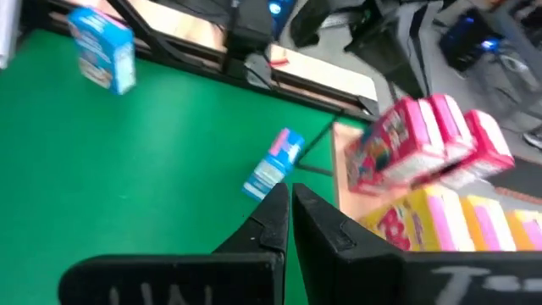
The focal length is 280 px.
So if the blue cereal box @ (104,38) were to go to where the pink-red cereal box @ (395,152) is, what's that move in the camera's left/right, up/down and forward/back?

Right by 373 mm; down by 162 mm; back by 84 mm

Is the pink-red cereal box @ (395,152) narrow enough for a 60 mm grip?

Nope

